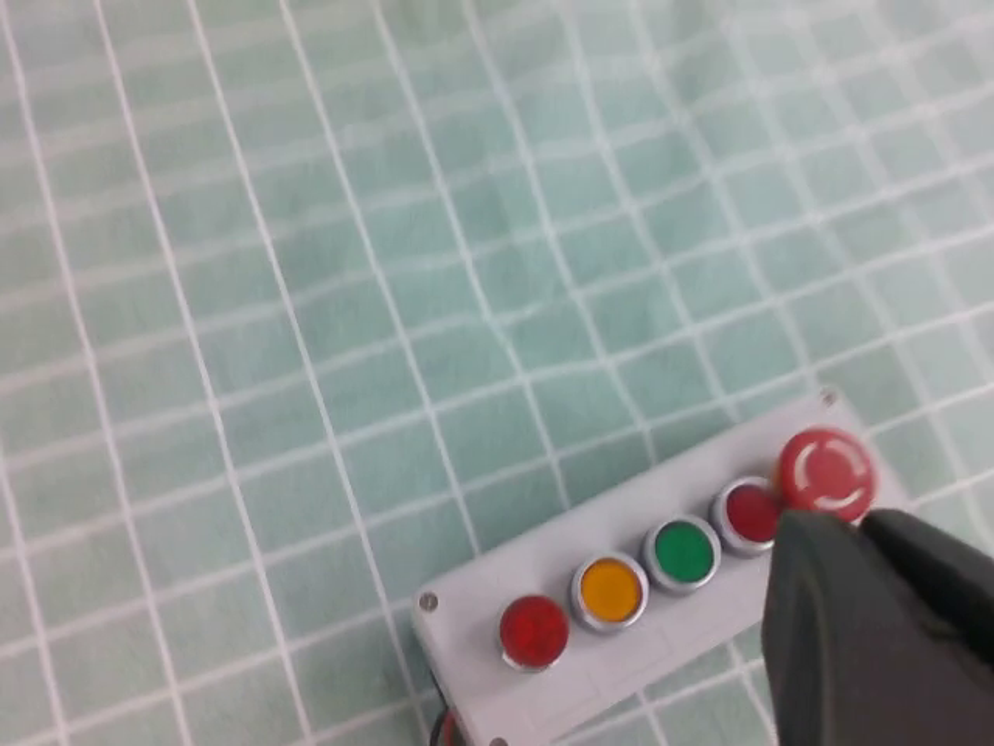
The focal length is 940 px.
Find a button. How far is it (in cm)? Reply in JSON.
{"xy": [827, 473], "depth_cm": 37.5}
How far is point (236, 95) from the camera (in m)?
0.517
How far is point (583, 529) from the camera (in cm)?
38.4
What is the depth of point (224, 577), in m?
0.430
